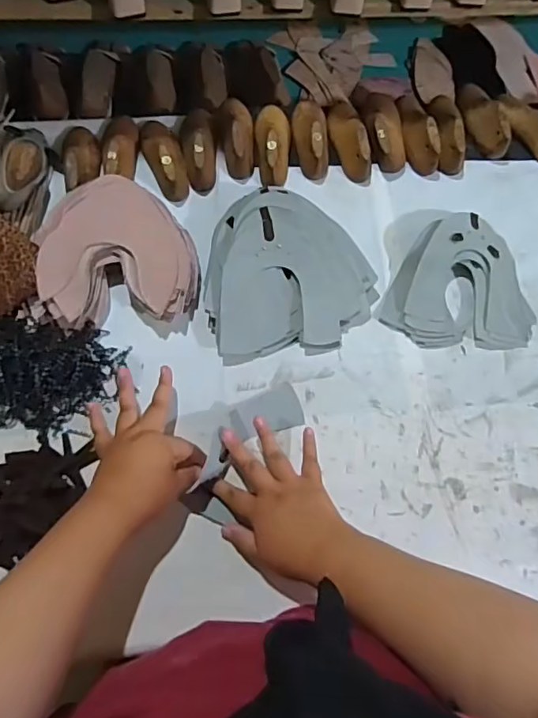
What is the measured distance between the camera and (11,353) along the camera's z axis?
63.0 cm

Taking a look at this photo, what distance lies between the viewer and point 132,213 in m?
0.656

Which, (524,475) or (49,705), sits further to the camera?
(524,475)

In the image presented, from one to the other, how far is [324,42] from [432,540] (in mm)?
930

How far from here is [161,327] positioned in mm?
681

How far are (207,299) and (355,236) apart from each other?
8.76 inches

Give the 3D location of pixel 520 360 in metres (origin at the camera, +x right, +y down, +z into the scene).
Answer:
(0.319, -0.001, 0.694)

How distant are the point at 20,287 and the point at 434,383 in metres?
0.511

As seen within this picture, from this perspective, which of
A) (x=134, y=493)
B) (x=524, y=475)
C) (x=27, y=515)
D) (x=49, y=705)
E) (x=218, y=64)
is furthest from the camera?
(x=218, y=64)

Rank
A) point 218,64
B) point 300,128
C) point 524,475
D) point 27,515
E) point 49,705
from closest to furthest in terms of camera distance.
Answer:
point 49,705, point 27,515, point 524,475, point 300,128, point 218,64

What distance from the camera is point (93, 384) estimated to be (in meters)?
0.650

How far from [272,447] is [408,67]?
0.835m

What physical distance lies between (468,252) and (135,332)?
0.450 metres

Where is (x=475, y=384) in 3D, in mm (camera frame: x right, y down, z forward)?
(257, 28, 682)

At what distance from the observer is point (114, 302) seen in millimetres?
690

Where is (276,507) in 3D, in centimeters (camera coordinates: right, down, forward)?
(0.8, 14.6, 56.9)

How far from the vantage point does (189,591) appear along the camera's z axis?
23.52 inches

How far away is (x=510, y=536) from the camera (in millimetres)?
630

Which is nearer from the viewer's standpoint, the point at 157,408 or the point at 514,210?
the point at 157,408

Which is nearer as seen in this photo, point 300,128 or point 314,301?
point 314,301

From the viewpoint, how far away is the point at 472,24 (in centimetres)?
104.0

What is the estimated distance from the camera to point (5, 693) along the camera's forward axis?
39.2 centimetres

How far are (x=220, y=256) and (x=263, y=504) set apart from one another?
0.299m
